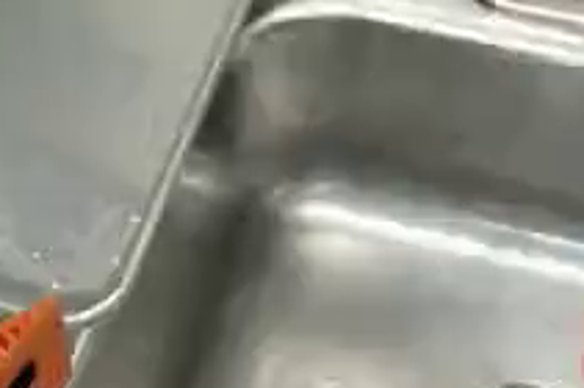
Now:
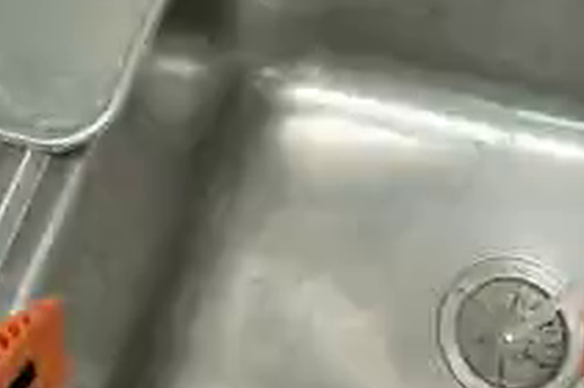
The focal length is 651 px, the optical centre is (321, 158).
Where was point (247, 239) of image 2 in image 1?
[257, 365]
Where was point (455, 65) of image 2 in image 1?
[470, 188]
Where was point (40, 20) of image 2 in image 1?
[54, 172]
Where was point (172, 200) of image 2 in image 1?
[182, 339]
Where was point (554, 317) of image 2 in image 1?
out of view
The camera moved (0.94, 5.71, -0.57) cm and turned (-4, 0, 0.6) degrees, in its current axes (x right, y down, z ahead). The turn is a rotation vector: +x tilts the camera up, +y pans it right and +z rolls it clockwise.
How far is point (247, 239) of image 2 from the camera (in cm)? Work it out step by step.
Same point in image 1: (257, 365)
Lens distortion: small
Without the rotation = (257, 365) rotated by (4, 0, -0.6) degrees = (260, 317)
Parallax in y = 317 - 239 = 78 px
Pixels from centre = 317 - 158 = 159 px
Depth = (focal length * move down - pixels from centre * move ahead) / parallax = (651 * 5.71 - 159 * (-0.57)) / 78 = (3717.21 - (-90.63)) / 78 = 3807.84 / 78 = 48.8 cm
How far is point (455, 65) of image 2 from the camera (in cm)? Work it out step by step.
Same point in image 1: (470, 188)
Lens distortion: small
Without the rotation = (470, 188) rotated by (4, 0, -0.6) degrees = (470, 141)
Parallax in y = 141 - 65 = 76 px
Pixels from centre = 141 - 158 = -17 px
Depth = (focal length * move down - pixels from centre * move ahead) / parallax = (651 * 5.71 - (-17) * (-0.57)) / 76 = (3717.21 - 9.69) / 76 = 3707.52 / 76 = 48.8 cm
